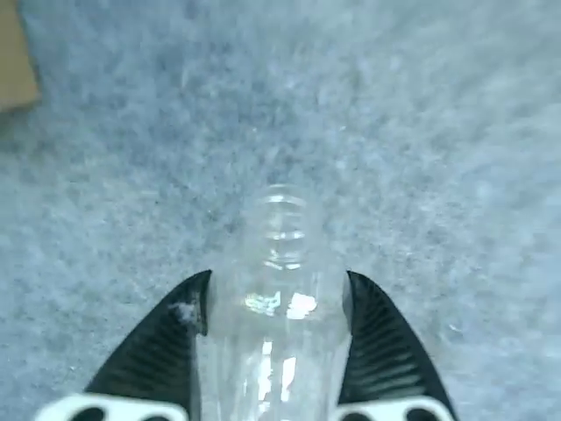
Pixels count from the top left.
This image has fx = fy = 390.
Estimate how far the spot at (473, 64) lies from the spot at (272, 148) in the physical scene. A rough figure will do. 7 cm
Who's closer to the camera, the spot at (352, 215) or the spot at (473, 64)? The spot at (473, 64)
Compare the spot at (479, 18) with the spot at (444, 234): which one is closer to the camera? The spot at (479, 18)
